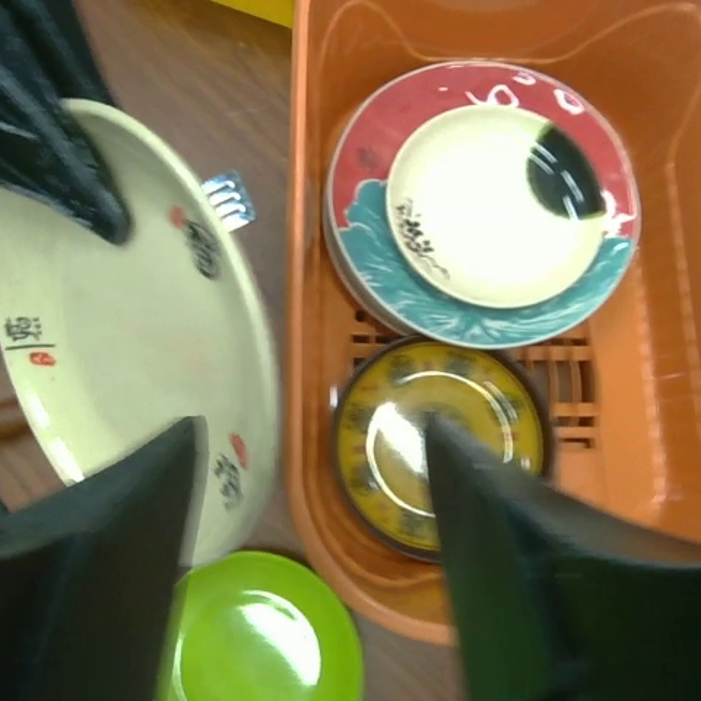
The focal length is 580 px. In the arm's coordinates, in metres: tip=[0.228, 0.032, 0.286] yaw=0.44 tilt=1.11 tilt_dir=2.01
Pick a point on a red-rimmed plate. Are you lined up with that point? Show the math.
Red-rimmed plate: pixel (431, 91)
Spot straight below the gripper: (310, 456)
Offset right in the picture: about 0.086 m
Offset up in the picture: about 0.265 m
Picture right, in the arm's axes = (cos(yaw), sin(yaw)) = (cos(0.44), sin(0.44)) = (0.905, 0.426)
Picture up, in the arm's axes = (-sin(yaw), cos(yaw)) = (-0.426, 0.905)
Move = offset right * picture right + offset up * picture up = 0.086 * (0.905, 0.426) + 0.265 * (-0.426, 0.905) = (-0.035, 0.276) m
Target = tip + move = (0.228, 0.032) + (-0.035, 0.276) = (0.193, 0.308) m
Distance to move = sqrt((-0.035)^2 + 0.276^2) = 0.278 m
Lined up (within 0.02 m)? 0.278 >= 0.02, so no
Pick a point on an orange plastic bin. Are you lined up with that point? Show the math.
Orange plastic bin: pixel (659, 386)
Spot straight below the gripper: (310, 456)
Offset right in the picture: about 0.246 m
Offset up in the picture: about 0.057 m
Picture right, in the arm's axes = (cos(yaw), sin(yaw)) = (cos(0.44), sin(0.44)) = (0.905, 0.426)
Picture up, in the arm's axes = (-sin(yaw), cos(yaw)) = (-0.426, 0.905)
Move = offset right * picture right + offset up * picture up = 0.246 * (0.905, 0.426) + 0.057 * (-0.426, 0.905) = (0.198, 0.156) m
Target = tip + move = (0.228, 0.032) + (0.198, 0.156) = (0.426, 0.188) m
Distance to move = sqrt(0.198^2 + 0.156^2) = 0.252 m
Lined up (within 0.02 m)? 0.252 >= 0.02, so no
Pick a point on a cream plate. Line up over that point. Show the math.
Cream plate: pixel (497, 208)
Spot straight below the gripper: (310, 456)
Offset right in the picture: about 0.131 m
Offset up in the picture: about 0.179 m
Picture right, in the arm's axes = (cos(yaw), sin(yaw)) = (cos(0.44), sin(0.44)) = (0.905, 0.426)
Picture up, in the arm's axes = (-sin(yaw), cos(yaw)) = (-0.426, 0.905)
Move = offset right * picture right + offset up * picture up = 0.131 * (0.905, 0.426) + 0.179 * (-0.426, 0.905) = (0.042, 0.218) m
Target = tip + move = (0.228, 0.032) + (0.042, 0.218) = (0.270, 0.250) m
Distance to move = sqrt(0.042^2 + 0.218^2) = 0.222 m
Already lined up (within 0.02 m)? 0.222 >= 0.02, so no
